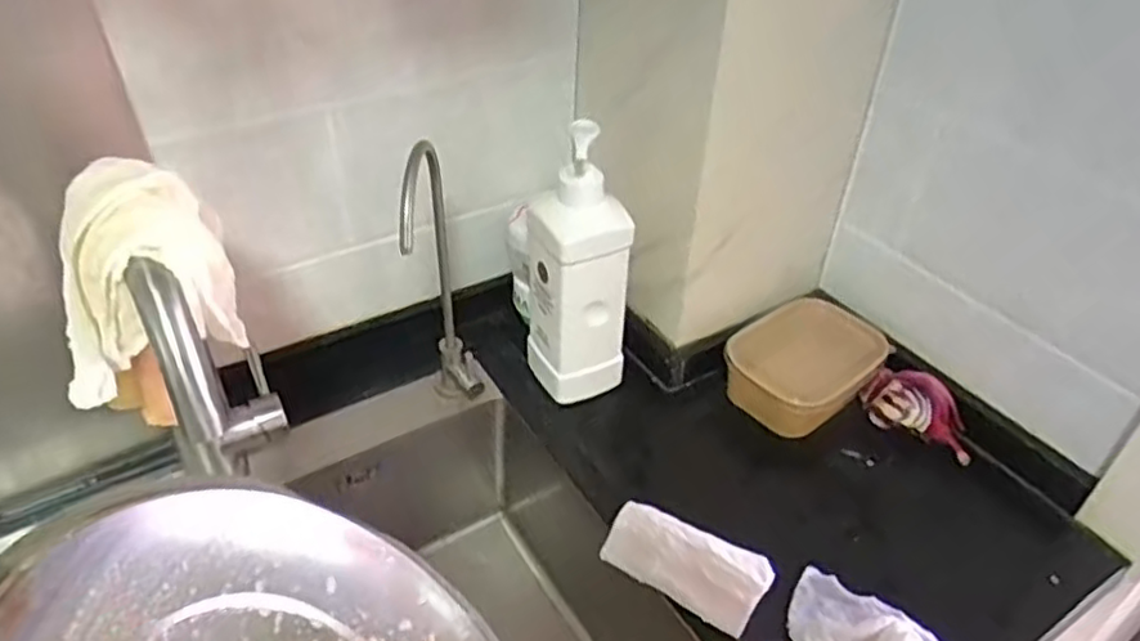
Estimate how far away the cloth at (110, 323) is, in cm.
45.9
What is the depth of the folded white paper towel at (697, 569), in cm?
63.1
